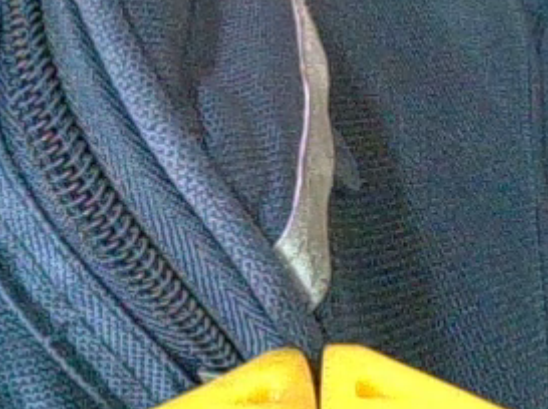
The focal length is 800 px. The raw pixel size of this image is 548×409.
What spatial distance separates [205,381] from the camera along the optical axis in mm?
101

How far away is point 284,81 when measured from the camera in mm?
123

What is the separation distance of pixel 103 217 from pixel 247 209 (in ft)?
0.063

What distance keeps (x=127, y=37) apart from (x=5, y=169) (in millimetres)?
22

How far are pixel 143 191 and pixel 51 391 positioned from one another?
0.091 feet

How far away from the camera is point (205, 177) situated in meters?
0.096

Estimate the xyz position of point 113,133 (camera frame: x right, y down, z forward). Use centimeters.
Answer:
(-2.0, -0.9, 9.8)

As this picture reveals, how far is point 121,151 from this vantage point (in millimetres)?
98

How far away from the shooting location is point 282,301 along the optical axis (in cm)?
9.7

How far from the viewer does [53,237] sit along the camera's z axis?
9.9 centimetres

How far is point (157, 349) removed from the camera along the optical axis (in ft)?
0.329

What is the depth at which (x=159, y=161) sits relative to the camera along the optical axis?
0.097 m

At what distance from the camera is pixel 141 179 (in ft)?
0.320

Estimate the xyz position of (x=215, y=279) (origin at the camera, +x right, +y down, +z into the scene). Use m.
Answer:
(-0.007, 0.009, 0.097)

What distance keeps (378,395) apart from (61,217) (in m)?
0.043

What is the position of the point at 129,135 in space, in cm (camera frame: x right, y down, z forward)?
(-1.8, -0.9, 9.8)

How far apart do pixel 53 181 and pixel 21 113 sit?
1.0 cm
